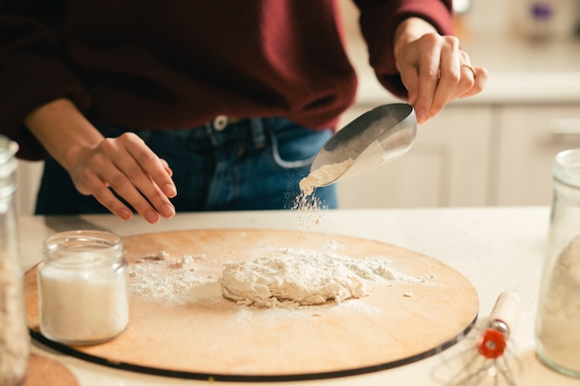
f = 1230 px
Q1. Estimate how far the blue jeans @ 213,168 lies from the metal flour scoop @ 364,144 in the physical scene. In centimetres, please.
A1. 25.4 cm

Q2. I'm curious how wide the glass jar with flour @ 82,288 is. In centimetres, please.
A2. 7.6 cm or so.

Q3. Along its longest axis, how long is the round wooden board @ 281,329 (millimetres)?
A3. My estimate is 402 mm.

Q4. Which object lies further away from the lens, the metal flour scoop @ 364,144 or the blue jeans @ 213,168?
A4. Probably the blue jeans.

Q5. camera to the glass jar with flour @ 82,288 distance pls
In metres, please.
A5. I'd estimate 1.040 m.

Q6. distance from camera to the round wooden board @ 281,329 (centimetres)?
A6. Roughly 109.6 cm.

